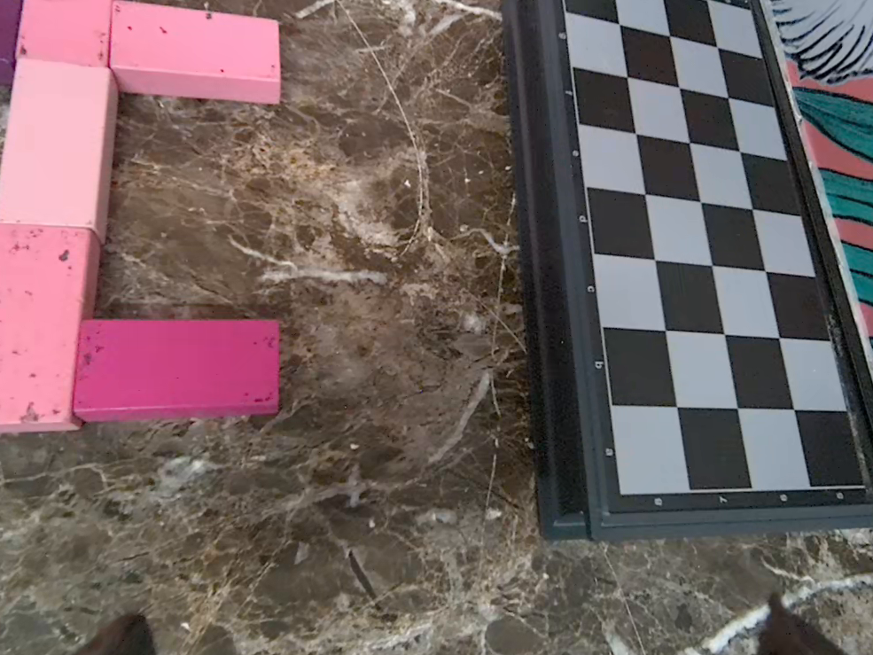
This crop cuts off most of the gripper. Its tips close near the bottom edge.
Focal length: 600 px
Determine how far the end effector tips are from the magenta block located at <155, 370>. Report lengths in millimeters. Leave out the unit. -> 139
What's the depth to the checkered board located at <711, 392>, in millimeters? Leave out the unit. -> 228
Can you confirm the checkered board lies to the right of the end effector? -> yes
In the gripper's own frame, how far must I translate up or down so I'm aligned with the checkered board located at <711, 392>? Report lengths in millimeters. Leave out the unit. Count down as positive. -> 43
